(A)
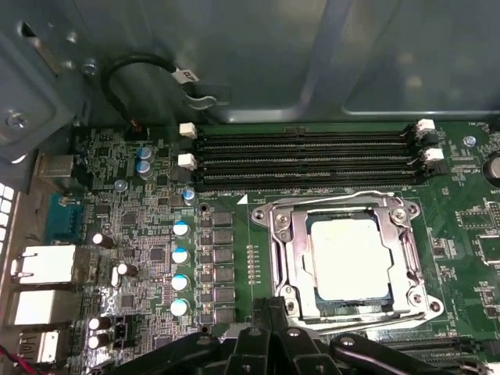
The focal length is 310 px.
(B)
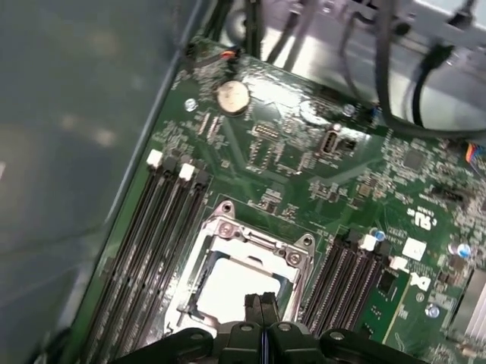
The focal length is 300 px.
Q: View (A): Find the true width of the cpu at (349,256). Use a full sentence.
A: The estimated width of the cpu at (349,256) is 4.5 centimeters.
